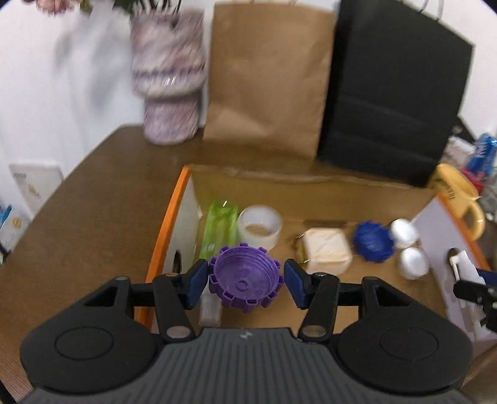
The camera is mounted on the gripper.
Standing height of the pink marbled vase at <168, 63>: 228 millimetres
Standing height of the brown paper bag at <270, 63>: 250 millimetres
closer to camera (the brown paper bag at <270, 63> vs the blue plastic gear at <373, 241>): the blue plastic gear
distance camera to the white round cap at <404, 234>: 252 millimetres
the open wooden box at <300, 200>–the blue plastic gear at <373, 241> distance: 98 millimetres
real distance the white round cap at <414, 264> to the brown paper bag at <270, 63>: 359 millimetres
